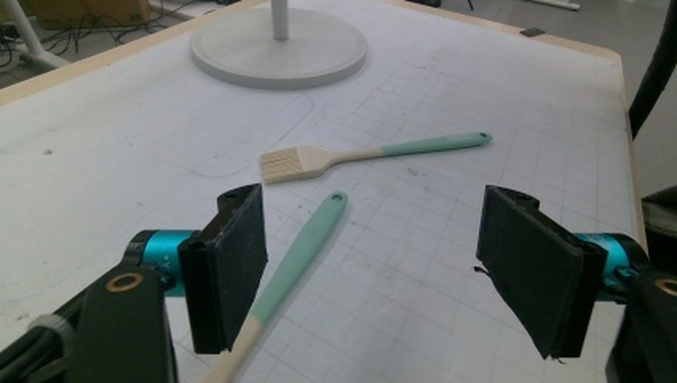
Input: How far away does point (31, 64) sit from the point where this was shot? (in centimetres) Round it.
Output: 154 centimetres
Input: quick check: point (666, 158) or point (586, 26) closer to cam?
Output: point (666, 158)
Input: How far from the camera would you say point (91, 176) is? (in centimetres) Round it.
Output: 25 centimetres
